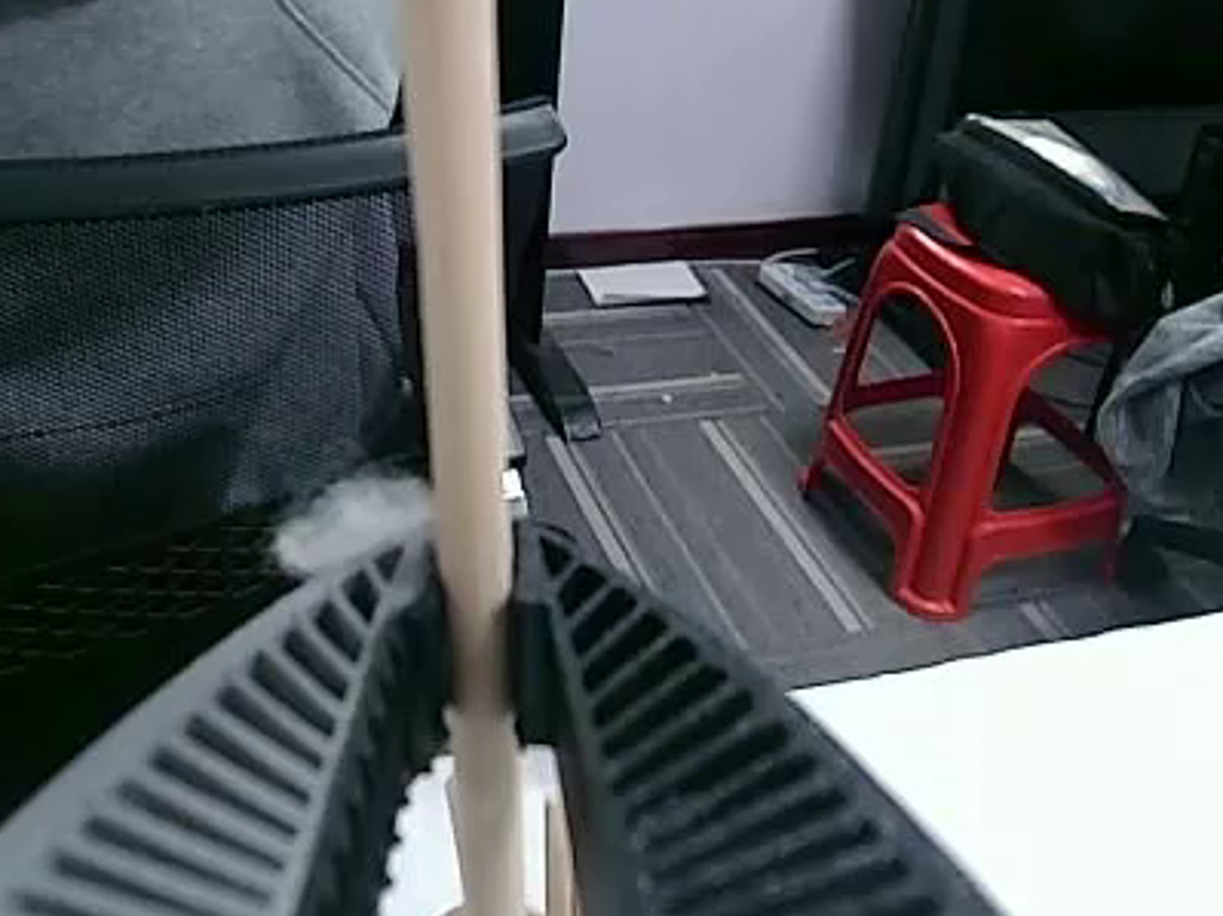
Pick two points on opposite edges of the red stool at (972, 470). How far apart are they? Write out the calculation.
True size ≈ 43.3 cm
Endpoints: (925, 613), (1035, 285)
Size in the image = √((1035 - 925)² + (613 - 285)²) = 346 px
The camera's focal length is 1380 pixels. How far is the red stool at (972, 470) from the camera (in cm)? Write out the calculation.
Distance = focal length × true size / size in the image = 1380 × 43.3 / 346 = 172.7 cm
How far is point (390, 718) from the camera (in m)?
0.109
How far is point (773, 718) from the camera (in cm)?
9.9
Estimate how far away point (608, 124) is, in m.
2.436
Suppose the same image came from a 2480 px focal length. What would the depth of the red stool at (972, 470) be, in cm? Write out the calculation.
Distance = focal length × true size / size in the image = 2480 × 43.3 / 346 = 310.4 cm
